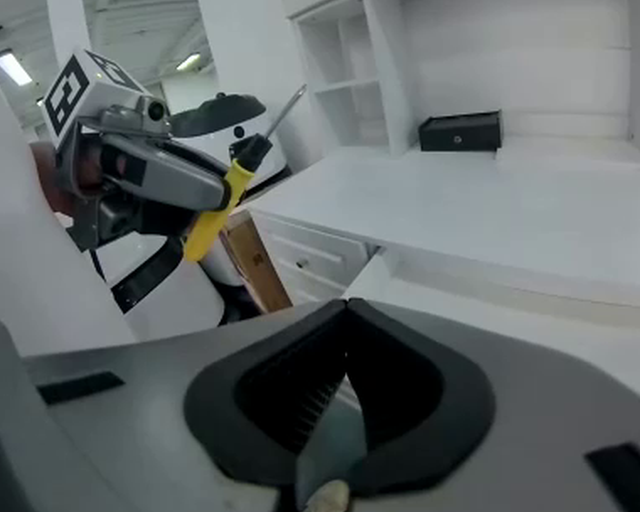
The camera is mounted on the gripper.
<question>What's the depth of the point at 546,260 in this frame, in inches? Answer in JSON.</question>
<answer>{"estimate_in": 11.4}</answer>
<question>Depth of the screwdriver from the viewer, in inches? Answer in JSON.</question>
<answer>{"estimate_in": 7.6}</answer>
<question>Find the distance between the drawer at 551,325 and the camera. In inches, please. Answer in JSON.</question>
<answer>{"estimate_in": 13.1}</answer>
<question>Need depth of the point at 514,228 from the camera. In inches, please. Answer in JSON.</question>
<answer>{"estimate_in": 14.0}</answer>
